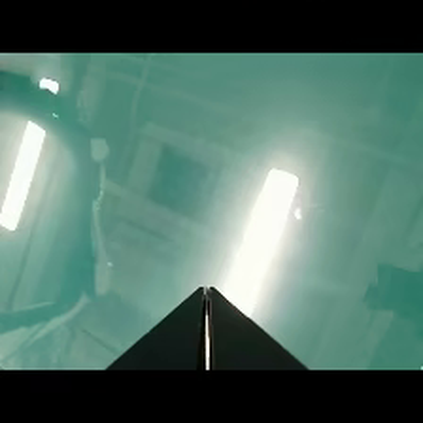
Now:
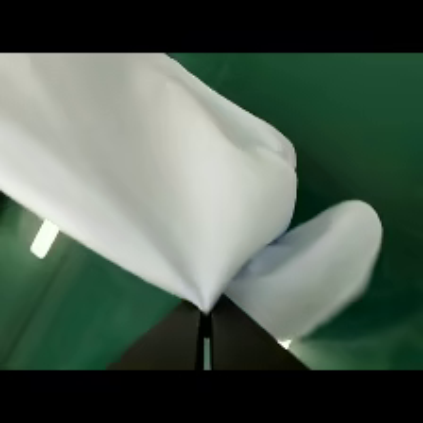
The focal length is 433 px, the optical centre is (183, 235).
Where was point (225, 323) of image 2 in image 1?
on the gripper
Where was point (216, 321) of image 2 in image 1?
on the gripper
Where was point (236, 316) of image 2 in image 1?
on the gripper
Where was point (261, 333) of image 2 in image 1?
on the gripper
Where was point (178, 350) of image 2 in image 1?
on the gripper
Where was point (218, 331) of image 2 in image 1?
on the gripper
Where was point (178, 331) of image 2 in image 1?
on the gripper
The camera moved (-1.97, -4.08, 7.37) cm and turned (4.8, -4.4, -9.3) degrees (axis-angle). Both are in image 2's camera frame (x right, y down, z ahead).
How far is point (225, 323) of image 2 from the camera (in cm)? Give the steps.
In image 1: it moves with the camera, so can't triangulate
Estimated depth ≈ 13.0 cm
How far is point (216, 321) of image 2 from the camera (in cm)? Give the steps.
In image 1: it moves with the camera, so can't triangulate
Estimated depth ≈ 13.3 cm
